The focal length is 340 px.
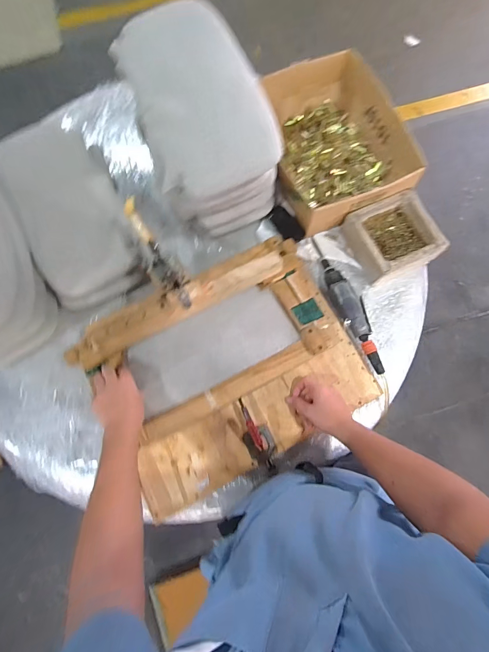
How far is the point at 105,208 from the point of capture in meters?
0.73

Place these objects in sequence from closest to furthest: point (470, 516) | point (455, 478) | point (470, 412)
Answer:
point (470, 516), point (455, 478), point (470, 412)

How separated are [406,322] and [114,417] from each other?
64.8cm

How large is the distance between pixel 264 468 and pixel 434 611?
1.594 ft

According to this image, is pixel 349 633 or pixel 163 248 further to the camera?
pixel 163 248

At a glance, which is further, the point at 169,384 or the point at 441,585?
the point at 169,384

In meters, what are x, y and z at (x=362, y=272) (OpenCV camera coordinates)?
(0.279, -0.127, 0.795)

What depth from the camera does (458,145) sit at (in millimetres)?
1795

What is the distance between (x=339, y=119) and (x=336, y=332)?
23.56 inches

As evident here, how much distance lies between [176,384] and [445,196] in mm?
1869

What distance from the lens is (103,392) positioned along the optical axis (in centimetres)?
61.1

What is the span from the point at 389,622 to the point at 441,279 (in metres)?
1.68

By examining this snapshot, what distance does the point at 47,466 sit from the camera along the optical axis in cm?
74.8

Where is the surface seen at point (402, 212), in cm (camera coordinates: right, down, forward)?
(37.8, -27.2, 80.6)

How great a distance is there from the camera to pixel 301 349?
28.02 inches

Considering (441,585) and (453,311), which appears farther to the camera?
(453,311)

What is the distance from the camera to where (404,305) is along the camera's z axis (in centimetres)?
78.5

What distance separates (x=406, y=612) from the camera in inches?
8.90

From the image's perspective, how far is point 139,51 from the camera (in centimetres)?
64.4

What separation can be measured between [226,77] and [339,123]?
0.42 m

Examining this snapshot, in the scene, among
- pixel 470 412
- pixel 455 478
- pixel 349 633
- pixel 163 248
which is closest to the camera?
pixel 349 633

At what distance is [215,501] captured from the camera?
0.70 meters

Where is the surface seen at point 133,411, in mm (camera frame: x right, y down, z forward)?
(-198, 153, 602)
